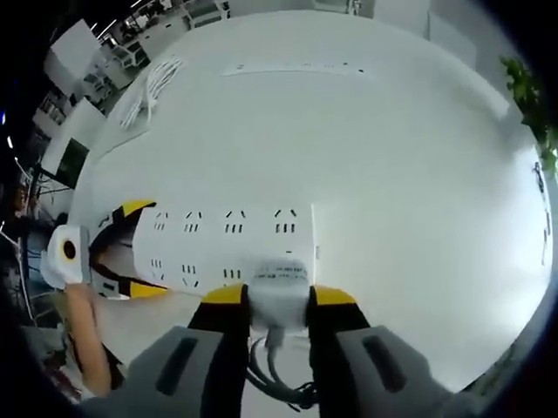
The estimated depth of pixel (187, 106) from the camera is 263 millimeters.
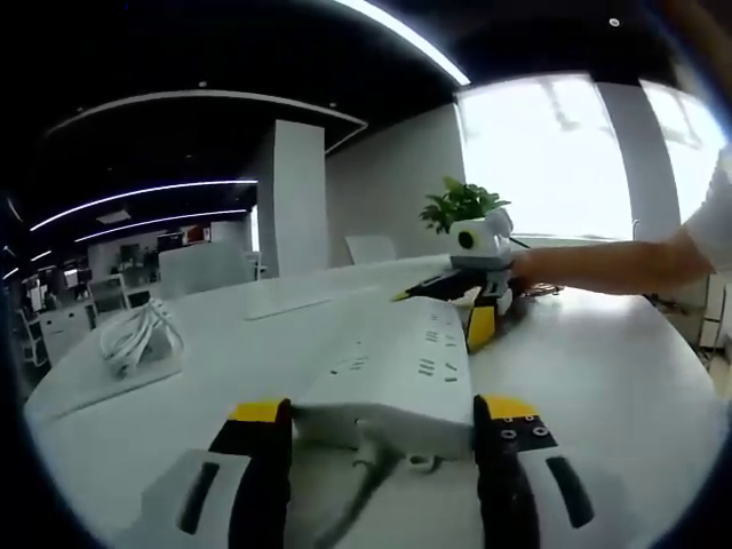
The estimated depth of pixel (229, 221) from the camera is 3971 millimeters.
